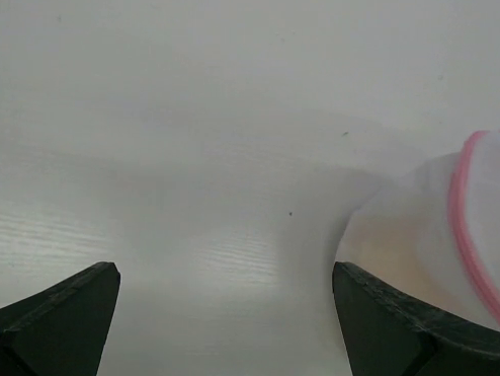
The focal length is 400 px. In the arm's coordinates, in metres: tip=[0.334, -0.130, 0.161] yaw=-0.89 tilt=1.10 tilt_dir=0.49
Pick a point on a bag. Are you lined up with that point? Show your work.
Bag: at (463, 232)
Spot straight below the gripper: (161, 284)
Error right in the image ≈ 0.152 m
Error up in the image ≈ 0.026 m
Image right, in the arm's axes = (cos(yaw), sin(yaw)) = (cos(-0.89), sin(-0.89)) = (0.629, -0.777)
Image up, in the arm's axes = (-sin(yaw), cos(yaw)) = (0.777, 0.629)
Move = error right × image right + error up × image up = 0.152 × (0.629, -0.777) + 0.026 × (0.777, 0.629) = (0.116, -0.102) m
Target = tip + move = (0.334, -0.130) + (0.116, -0.102) = (0.450, -0.232) m
Distance to move = √(0.116² + (-0.102)²) = 0.154 m
Lined up (within 0.02 m)? 0.154 ≥ 0.02, so no
